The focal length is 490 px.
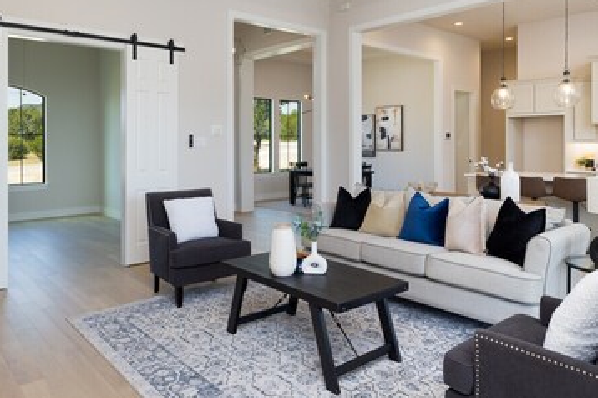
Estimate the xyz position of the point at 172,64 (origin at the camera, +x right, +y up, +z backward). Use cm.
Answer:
(-140, 152, -538)

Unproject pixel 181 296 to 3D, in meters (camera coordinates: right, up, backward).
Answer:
(-0.94, -0.77, -4.08)

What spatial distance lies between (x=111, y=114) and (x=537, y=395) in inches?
326

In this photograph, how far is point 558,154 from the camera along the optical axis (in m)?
8.52

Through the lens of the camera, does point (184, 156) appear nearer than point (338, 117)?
Yes

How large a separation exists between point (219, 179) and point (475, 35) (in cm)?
626

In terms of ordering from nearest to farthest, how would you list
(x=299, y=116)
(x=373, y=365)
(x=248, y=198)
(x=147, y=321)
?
(x=373, y=365) → (x=147, y=321) → (x=248, y=198) → (x=299, y=116)

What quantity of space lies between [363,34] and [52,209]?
6.07 meters

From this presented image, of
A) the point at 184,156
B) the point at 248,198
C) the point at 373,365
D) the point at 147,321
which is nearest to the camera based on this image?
the point at 373,365

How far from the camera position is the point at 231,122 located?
19.6ft

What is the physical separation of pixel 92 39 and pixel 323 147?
3304 millimetres

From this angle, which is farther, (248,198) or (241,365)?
(248,198)

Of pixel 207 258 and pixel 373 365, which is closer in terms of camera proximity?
pixel 373 365

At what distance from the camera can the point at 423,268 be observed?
374 cm

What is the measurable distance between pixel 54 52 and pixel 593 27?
899 cm

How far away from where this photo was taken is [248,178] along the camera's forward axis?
9.48 meters

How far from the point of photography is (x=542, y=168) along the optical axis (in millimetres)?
8736

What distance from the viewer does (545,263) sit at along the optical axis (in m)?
3.15

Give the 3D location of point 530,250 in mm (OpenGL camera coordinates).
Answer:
(1528, -324, -3215)

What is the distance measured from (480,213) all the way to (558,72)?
5.60 metres

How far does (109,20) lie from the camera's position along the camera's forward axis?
16.1 ft

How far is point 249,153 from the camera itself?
375 inches

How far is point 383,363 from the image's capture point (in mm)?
3042
